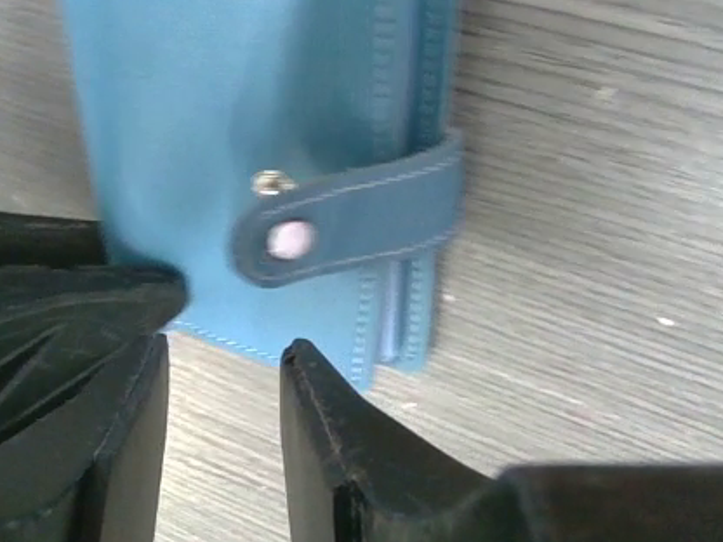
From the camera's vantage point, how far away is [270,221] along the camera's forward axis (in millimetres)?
129

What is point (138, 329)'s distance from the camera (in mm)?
177

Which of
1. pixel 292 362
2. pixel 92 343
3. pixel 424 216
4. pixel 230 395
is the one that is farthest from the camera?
pixel 230 395

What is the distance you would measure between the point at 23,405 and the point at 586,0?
14.4 cm

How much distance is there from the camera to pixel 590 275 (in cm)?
16.9

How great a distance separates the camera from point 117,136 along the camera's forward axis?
160mm

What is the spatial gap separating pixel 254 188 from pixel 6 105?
8.5cm

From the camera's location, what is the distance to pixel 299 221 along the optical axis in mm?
132

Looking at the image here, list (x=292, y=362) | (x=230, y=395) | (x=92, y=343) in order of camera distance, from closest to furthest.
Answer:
(x=292, y=362), (x=92, y=343), (x=230, y=395)

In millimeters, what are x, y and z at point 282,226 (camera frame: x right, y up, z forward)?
(-14, 8, 130)

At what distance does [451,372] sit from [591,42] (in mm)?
83

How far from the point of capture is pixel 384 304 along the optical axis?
17.1 centimetres

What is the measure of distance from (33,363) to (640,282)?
13.1 cm

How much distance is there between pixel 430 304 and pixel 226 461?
92 millimetres

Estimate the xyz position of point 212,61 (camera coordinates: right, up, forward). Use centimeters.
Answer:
(-2.9, 4.1, 14.5)

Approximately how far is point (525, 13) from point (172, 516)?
0.19 metres

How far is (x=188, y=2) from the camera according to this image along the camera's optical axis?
0.460ft

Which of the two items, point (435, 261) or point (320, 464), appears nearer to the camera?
point (320, 464)

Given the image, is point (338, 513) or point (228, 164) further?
point (228, 164)

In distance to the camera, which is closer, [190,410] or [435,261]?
[435,261]

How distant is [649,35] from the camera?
0.14 metres

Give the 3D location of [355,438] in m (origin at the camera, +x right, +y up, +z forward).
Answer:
(-0.001, -0.020, 0.093)

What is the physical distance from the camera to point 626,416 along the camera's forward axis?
0.18m
